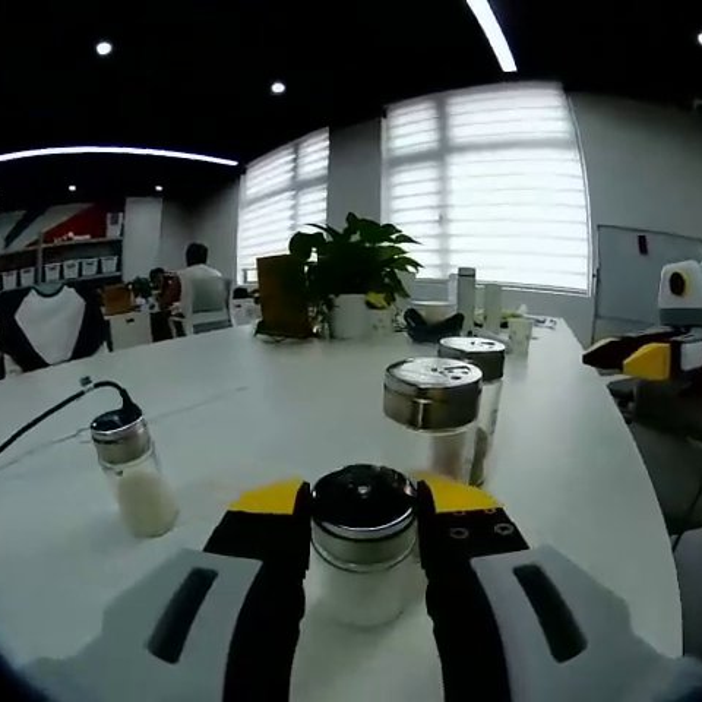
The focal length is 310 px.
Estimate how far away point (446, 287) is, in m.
2.346
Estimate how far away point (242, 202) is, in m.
3.765
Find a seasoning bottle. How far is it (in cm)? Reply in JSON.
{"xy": [430, 394], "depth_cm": 13.9}
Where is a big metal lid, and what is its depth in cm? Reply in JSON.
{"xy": [481, 351], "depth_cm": 20.7}
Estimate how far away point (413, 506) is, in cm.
10.1
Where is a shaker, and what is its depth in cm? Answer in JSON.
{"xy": [127, 459], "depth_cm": 14.0}
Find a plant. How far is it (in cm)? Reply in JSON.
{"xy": [361, 259], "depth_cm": 83.1}
